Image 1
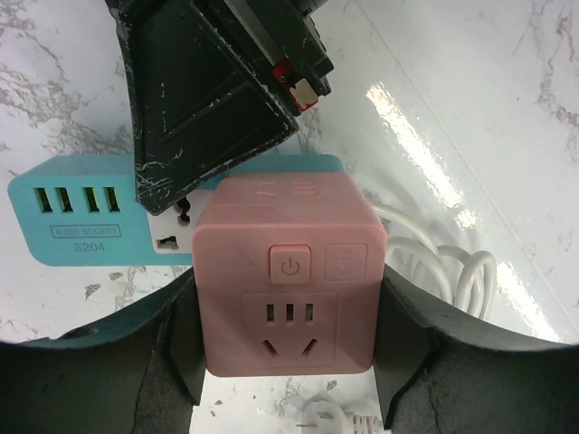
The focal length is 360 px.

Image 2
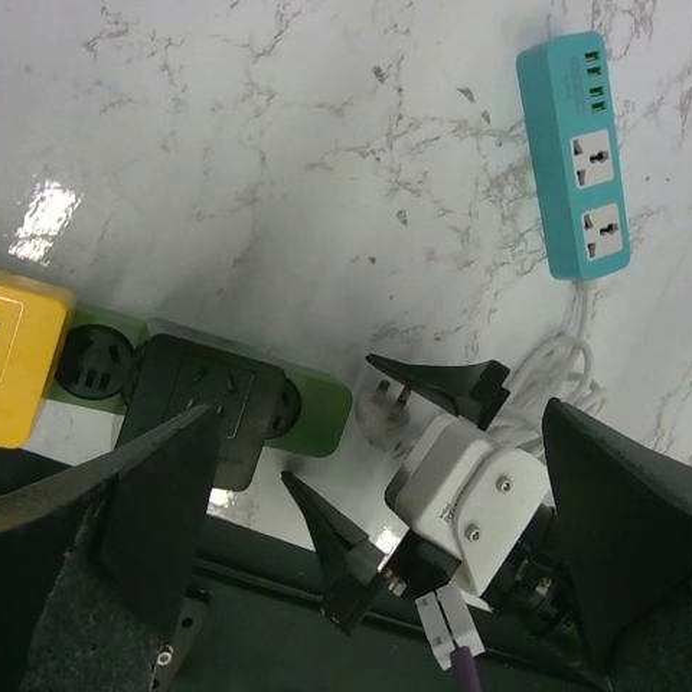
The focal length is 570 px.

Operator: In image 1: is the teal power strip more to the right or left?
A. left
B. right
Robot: A. left
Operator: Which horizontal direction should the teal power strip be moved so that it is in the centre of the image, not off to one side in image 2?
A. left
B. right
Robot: A. left
